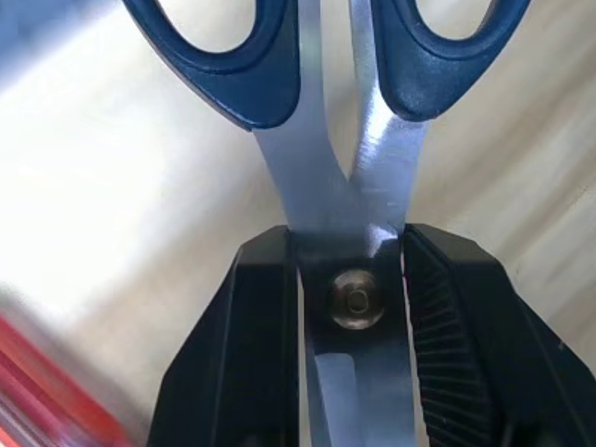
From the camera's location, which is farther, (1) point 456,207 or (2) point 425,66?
(1) point 456,207

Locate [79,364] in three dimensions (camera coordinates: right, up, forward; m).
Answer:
(-0.071, -0.046, 0.195)

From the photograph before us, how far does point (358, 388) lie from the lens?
97mm

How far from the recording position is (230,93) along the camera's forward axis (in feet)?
0.27

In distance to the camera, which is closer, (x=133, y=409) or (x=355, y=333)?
(x=355, y=333)

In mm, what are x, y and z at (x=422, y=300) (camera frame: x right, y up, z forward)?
(19, -12, 91)

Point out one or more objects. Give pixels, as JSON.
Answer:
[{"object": "red-handled screwdriver", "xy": [37, 426]}]

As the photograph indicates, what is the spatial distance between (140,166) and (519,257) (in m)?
0.14

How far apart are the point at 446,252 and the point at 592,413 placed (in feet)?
0.10

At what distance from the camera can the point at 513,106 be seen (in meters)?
0.20

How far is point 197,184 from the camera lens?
0.21 metres

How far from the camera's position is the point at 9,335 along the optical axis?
197mm

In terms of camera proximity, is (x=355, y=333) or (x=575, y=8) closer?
(x=355, y=333)

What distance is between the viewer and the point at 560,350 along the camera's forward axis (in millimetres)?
68

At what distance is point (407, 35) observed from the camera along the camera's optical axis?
0.08 meters

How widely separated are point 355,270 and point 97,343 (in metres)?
0.13

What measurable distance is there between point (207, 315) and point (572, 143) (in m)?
0.16

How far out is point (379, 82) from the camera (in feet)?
0.28
